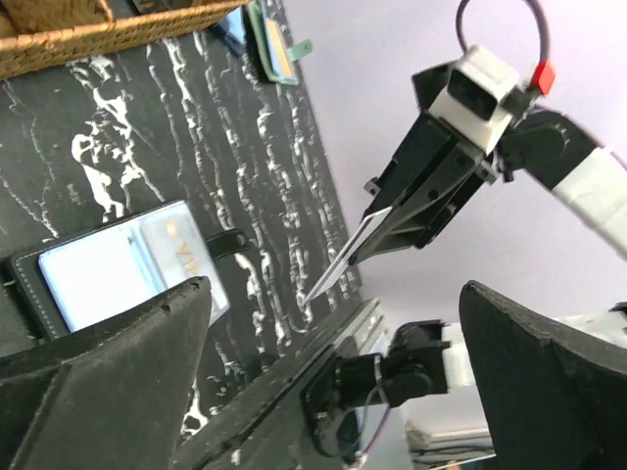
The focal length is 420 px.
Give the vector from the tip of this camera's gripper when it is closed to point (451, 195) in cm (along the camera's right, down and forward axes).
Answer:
(10.3, -5.1, 18.3)

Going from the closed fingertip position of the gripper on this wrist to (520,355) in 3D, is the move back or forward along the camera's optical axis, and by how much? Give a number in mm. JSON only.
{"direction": "back", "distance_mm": 52}

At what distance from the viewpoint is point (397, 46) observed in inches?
28.84

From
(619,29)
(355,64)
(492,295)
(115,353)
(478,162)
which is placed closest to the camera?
(115,353)

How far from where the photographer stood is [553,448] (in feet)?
0.271

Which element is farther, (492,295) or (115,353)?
(492,295)

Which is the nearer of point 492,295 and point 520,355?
point 520,355

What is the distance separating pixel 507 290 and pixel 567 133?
43.2 centimetres

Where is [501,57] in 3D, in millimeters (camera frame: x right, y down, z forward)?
(308, -291, 674)

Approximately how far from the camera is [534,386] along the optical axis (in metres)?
0.090

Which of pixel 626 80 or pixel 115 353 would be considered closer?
pixel 115 353

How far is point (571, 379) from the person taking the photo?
76mm

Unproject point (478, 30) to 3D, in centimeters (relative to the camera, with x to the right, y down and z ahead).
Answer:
(27.3, -33.8, 68.2)

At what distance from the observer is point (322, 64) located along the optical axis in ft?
2.576

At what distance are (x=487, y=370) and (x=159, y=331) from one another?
0.302 feet

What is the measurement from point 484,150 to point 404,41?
0.498 metres

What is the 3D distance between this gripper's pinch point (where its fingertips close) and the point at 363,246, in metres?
0.185

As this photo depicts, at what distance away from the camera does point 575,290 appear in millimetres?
675

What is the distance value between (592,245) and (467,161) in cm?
49.2

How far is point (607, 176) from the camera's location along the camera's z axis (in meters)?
0.347

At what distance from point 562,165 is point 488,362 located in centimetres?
30.2

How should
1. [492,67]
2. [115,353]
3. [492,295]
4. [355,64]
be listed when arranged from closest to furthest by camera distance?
[115,353]
[492,295]
[492,67]
[355,64]

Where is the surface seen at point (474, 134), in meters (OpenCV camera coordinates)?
(0.120, -0.074, 0.307)

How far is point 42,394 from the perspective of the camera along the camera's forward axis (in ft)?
0.224

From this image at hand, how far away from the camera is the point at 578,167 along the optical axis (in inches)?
13.81

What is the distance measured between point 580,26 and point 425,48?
23.7cm

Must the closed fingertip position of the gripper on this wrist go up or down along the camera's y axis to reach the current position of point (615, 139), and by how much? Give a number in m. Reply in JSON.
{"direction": "up", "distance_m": 0.167}
